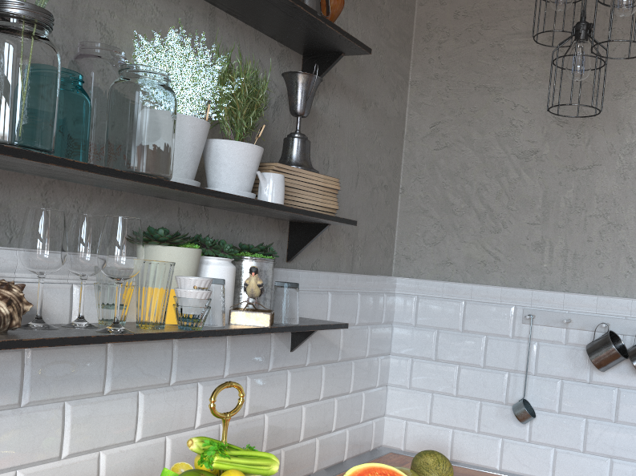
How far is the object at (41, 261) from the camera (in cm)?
128.8
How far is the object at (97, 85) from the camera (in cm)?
145.3
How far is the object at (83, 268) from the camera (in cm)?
136.5
